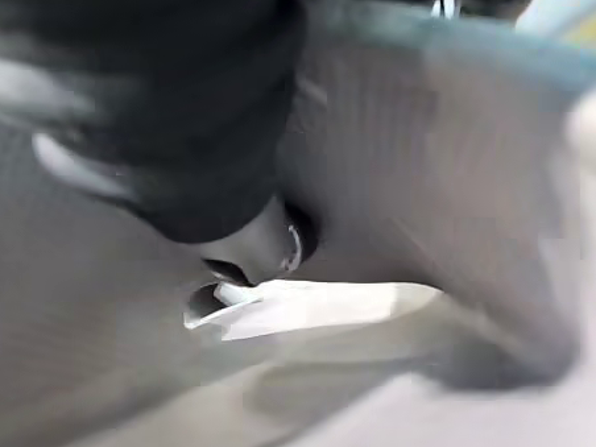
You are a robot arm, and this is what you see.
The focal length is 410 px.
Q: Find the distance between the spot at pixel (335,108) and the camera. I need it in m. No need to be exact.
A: 0.07 m
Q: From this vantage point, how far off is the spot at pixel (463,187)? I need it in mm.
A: 74 mm
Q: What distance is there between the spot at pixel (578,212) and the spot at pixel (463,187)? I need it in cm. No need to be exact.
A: 2 cm
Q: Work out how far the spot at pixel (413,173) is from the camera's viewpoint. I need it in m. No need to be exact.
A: 0.08 m
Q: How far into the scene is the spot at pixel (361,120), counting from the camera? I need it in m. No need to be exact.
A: 0.07 m
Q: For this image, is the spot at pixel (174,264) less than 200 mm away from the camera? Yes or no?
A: Yes
